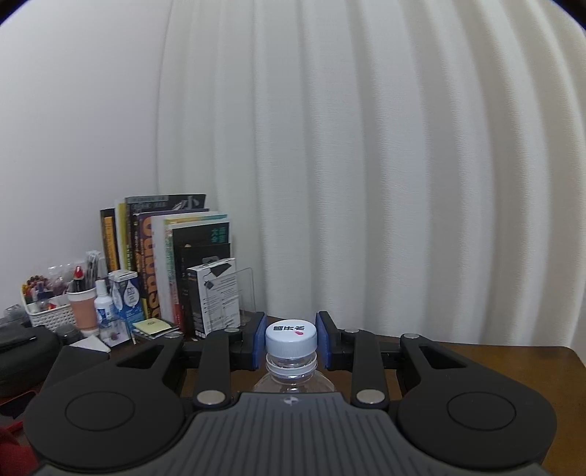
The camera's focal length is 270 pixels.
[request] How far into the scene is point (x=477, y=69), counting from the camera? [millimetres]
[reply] 355 millimetres
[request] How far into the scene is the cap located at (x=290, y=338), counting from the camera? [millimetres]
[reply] 122 millimetres
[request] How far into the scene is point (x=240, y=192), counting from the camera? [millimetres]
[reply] 649 millimetres
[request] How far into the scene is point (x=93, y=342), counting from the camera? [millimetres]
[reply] 447 millimetres
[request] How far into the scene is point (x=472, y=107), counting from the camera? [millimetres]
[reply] 382 millimetres
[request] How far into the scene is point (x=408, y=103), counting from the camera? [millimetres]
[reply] 444 millimetres
